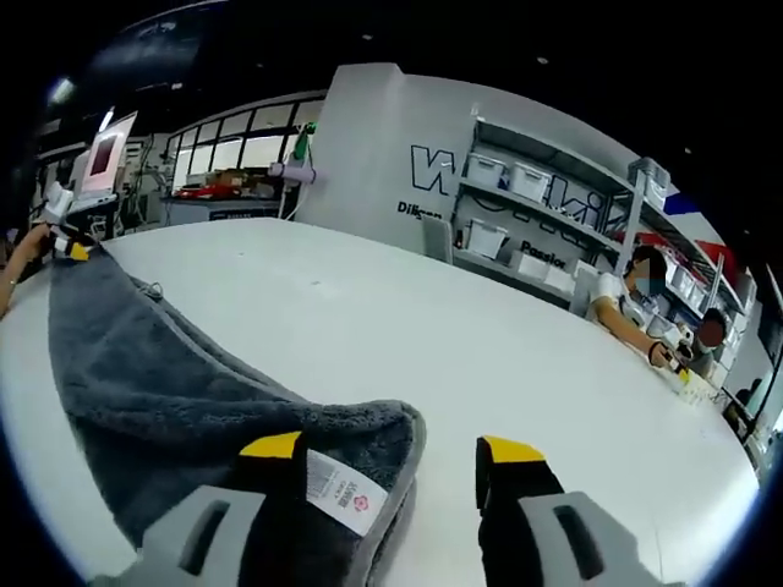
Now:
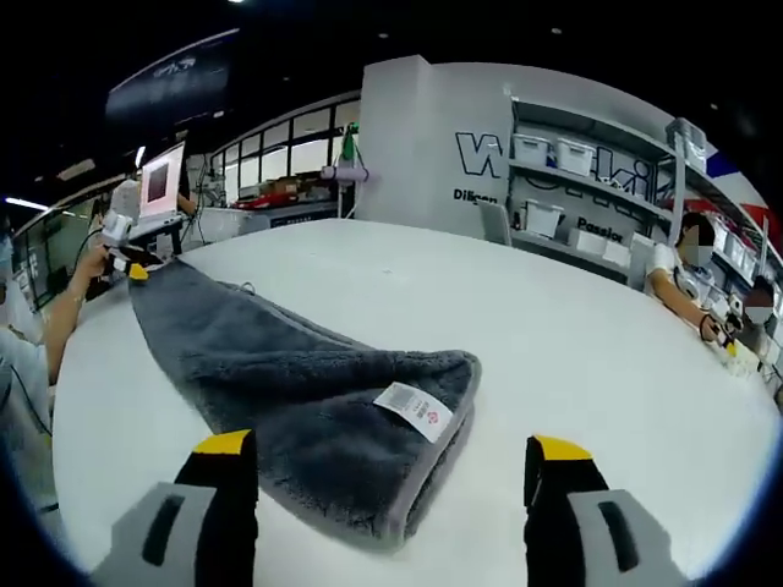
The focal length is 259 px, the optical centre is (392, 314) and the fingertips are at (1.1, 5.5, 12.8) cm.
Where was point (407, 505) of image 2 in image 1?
out of view
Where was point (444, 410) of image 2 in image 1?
[376, 490]
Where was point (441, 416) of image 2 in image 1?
[372, 500]
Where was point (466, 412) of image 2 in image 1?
[406, 491]
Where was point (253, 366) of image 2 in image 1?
[126, 414]
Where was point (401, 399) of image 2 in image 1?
[317, 480]
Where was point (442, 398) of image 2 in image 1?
[373, 474]
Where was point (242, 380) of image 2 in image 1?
[117, 430]
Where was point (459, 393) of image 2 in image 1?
[396, 465]
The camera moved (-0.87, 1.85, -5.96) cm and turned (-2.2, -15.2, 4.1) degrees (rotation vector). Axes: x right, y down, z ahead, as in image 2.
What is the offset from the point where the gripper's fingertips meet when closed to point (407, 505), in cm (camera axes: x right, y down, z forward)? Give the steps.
In image 1: out of view, so can't triangulate
Estimated depth ≈ 9.5 cm
Right of the camera ≈ 0.7 cm
Down from the camera ≈ 8.8 cm
Offset = (right, down, depth) − fingertips = (0.7, 8.8, 9.5) − (1.1, 5.5, 12.8) = (-0.4, 3.3, -3.3) cm
Would closing now pinch that exact spot? no
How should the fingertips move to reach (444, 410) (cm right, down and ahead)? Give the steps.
In image 1: (376, 490)
Lens distortion: too large to triangulate
Estimated depth ≈ 17.1 cm
Right of the camera ≈ 3.7 cm
Down from the camera ≈ 6.8 cm
Offset = (right, down, depth) − fingertips = (3.7, 6.8, 17.1) − (1.1, 5.5, 12.8) = (2.6, 1.3, 4.3) cm
Would closing now pinch that exact spot? no
